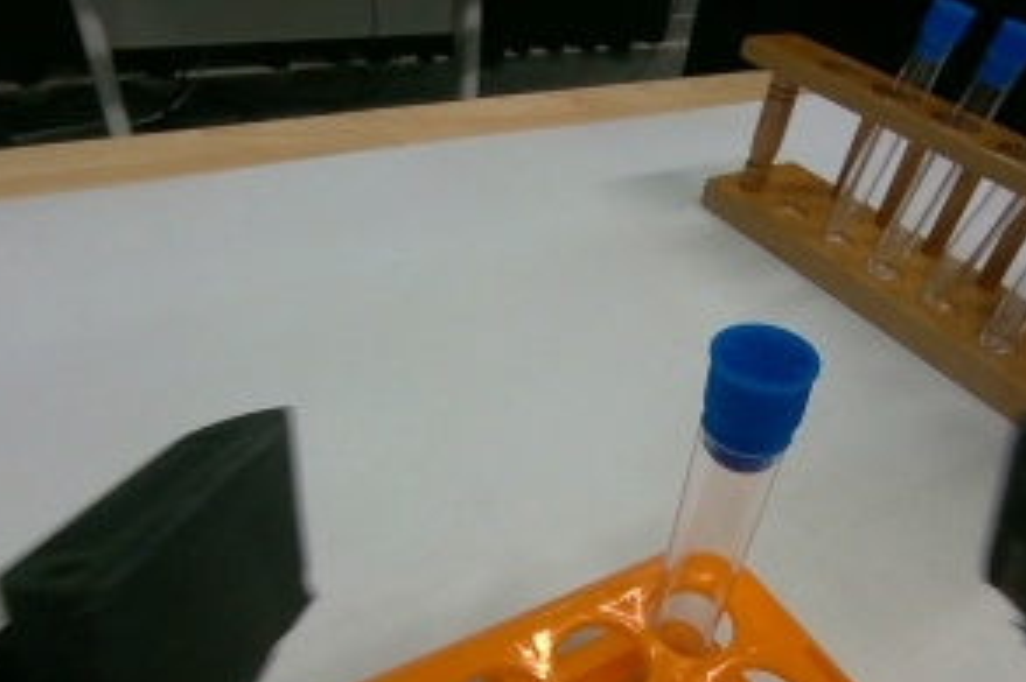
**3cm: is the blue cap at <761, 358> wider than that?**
no

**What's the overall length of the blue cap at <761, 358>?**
about 2.2cm

